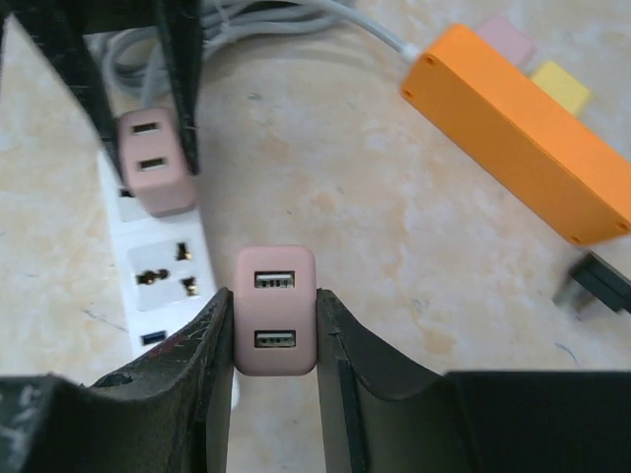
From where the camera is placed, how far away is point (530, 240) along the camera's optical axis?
0.942 feet

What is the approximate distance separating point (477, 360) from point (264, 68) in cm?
23.4

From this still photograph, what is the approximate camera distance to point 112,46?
10.19 inches

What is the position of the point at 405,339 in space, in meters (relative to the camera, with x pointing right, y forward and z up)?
(0.055, 0.264, -0.063)

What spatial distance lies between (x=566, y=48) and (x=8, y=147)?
0.391m

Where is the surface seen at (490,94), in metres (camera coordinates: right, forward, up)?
(0.099, 0.248, 0.081)

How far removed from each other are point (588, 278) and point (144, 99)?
28.7cm

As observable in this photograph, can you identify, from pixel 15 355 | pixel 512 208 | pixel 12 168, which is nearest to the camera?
pixel 15 355

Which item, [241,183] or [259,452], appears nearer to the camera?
[259,452]

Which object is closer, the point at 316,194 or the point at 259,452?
the point at 259,452

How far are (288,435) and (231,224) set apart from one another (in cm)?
12.9

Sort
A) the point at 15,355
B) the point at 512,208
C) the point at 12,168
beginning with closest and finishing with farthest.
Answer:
the point at 15,355, the point at 12,168, the point at 512,208

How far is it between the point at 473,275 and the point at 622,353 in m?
0.108

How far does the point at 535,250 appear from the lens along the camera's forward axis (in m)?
0.286

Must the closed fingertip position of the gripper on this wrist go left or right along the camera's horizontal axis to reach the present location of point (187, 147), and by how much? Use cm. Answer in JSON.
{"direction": "left", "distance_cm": 4.8}

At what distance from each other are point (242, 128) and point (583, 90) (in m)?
0.222

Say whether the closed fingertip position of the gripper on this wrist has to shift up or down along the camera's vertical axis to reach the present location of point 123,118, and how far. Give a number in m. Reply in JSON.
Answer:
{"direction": "up", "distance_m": 0.075}

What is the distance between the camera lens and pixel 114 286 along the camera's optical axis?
0.247 meters

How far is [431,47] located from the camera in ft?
0.826

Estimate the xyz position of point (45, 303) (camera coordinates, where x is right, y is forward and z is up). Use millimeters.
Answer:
(-159, 240, -39)

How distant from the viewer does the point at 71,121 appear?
0.263m

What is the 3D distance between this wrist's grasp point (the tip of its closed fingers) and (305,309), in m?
0.023

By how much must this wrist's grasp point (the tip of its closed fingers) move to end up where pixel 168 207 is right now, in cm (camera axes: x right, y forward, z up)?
(-5.9, 5.4, 3.6)

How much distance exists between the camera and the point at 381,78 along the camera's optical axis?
297mm

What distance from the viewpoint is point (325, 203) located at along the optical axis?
274 millimetres

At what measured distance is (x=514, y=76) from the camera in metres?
0.252

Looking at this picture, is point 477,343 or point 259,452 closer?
point 259,452
